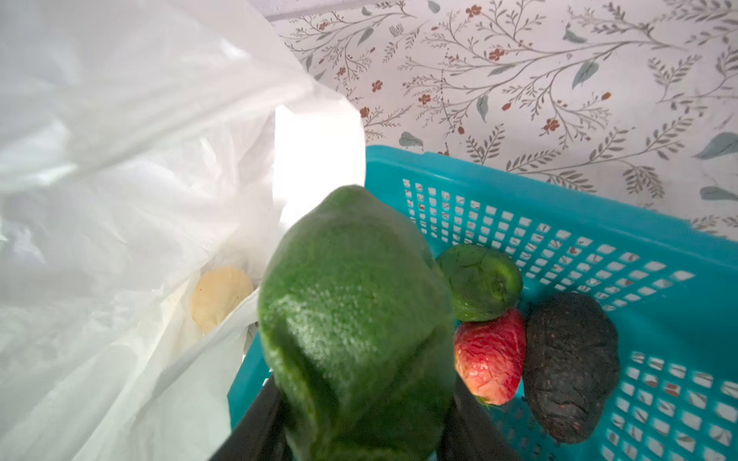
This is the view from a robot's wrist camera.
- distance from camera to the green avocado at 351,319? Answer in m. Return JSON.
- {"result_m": 0.06}
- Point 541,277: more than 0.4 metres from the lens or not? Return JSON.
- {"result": false}
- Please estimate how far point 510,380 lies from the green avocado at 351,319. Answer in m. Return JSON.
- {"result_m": 0.18}
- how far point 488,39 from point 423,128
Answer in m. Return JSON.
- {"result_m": 0.13}
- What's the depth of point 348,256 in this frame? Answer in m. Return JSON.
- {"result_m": 0.07}
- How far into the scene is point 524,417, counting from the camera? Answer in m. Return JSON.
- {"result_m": 0.20}
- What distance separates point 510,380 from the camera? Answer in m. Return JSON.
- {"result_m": 0.18}
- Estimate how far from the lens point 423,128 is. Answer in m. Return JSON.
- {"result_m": 0.31}
